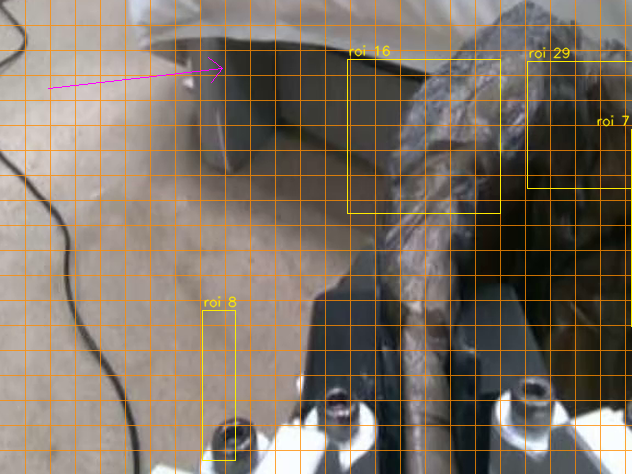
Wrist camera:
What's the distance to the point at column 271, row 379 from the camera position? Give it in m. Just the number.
0.615
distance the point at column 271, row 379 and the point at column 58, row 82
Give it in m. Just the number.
0.702
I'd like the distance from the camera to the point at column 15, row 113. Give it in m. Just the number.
0.984
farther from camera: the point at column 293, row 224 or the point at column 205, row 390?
point at column 293, row 224
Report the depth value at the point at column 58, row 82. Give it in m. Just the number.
1.051
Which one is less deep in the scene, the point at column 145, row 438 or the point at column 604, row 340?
point at column 604, row 340
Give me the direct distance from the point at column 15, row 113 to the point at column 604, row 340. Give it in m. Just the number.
1.039
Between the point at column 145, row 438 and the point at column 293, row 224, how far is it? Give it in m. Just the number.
0.312
